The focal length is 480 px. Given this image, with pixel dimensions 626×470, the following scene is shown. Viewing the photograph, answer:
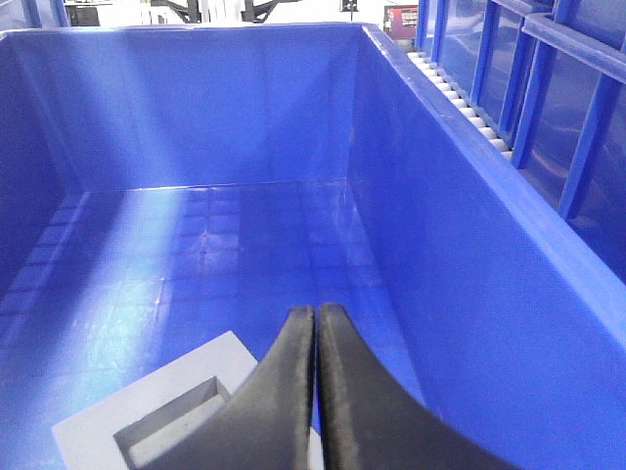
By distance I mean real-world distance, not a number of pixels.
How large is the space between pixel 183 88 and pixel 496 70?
0.408 meters

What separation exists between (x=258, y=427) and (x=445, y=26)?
0.864 meters

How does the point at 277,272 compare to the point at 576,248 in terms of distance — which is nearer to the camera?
the point at 576,248

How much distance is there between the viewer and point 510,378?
20.1cm

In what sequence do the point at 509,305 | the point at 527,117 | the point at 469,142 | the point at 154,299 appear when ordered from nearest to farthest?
the point at 509,305 → the point at 469,142 → the point at 154,299 → the point at 527,117

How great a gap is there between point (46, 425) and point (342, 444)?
0.971ft

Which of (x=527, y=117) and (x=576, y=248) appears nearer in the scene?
(x=576, y=248)

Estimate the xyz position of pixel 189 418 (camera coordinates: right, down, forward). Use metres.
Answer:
(-0.057, 0.093, 0.227)

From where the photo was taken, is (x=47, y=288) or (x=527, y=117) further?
(x=527, y=117)

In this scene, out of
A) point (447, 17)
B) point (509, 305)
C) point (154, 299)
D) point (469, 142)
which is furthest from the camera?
point (447, 17)

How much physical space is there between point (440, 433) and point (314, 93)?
0.449 m

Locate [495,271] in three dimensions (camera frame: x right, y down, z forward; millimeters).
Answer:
(78, 23, 209)

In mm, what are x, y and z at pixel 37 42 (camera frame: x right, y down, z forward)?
(-247, -158, 438)

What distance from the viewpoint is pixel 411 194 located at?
1.047 ft

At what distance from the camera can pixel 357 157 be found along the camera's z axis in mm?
481

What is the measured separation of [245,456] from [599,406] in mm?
130

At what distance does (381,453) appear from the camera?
6.0cm

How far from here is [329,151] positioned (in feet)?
1.712

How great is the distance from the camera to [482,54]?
675 millimetres

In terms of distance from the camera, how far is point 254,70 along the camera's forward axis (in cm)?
46.9

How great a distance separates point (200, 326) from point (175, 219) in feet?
0.501

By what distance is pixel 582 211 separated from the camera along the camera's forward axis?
432mm

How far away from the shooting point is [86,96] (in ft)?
1.534
